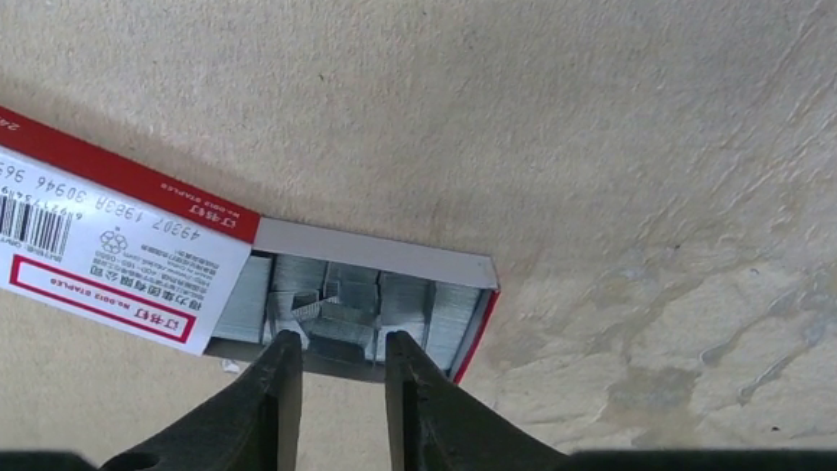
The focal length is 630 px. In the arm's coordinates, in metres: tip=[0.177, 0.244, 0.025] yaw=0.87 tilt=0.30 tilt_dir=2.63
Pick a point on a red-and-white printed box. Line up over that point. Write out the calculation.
Red-and-white printed box: at (55, 221)
Spot straight below the gripper: (344, 329)
Error right in the image: about -0.061 m
Error up in the image: about 0.032 m
Image right, in the arm's axes = (cos(yaw), sin(yaw)) = (cos(0.87), sin(0.87)) = (0.645, 0.764)
Image up, in the arm's axes = (-sin(yaw), cos(yaw)) = (-0.764, 0.645)
Move = error right * image right + error up * image up = -0.061 * (0.645, 0.764) + 0.032 * (-0.764, 0.645) = (-0.064, -0.026) m
New position = tip + move = (0.177, 0.244) + (-0.064, -0.026) = (0.113, 0.218) m
Length of the move = sqrt((-0.064)^2 + (-0.026)^2) = 0.069 m
Lined up before moving (within 0.02 m)? 0.069 >= 0.02, so no
